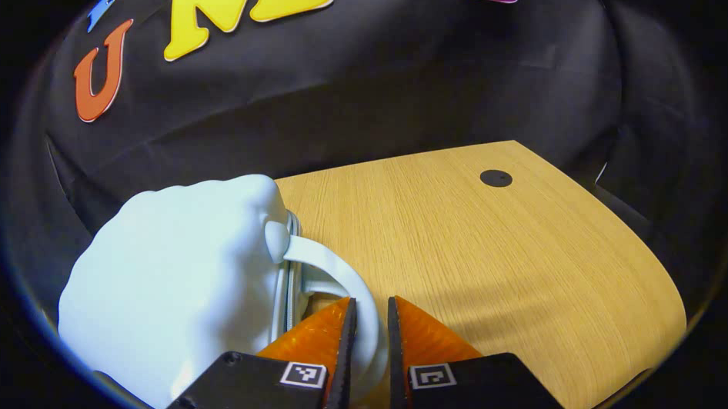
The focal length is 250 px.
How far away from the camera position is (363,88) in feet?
1.365

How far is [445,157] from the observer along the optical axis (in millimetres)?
482

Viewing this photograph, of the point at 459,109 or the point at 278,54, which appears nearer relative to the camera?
the point at 278,54

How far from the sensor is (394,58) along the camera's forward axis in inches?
14.88

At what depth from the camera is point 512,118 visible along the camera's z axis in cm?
45.7

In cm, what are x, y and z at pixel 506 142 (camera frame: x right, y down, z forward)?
(33.8, -16.7, 49.2)

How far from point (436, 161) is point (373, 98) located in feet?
0.631

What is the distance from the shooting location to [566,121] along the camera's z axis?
0.439 m

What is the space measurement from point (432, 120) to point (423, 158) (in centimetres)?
9.5

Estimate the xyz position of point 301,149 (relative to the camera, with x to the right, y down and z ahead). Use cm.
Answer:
(-13.4, -13.1, 49.3)

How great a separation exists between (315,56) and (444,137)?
0.330 metres

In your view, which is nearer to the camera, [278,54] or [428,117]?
[278,54]

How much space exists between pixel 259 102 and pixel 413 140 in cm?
33.5

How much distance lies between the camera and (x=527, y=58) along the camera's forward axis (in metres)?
0.358

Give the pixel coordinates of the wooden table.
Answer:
(505,249)

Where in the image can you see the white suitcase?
(175, 280)

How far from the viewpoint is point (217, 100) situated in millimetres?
403

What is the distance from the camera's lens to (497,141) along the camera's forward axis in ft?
1.635

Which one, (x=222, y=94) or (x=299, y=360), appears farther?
(x=222, y=94)
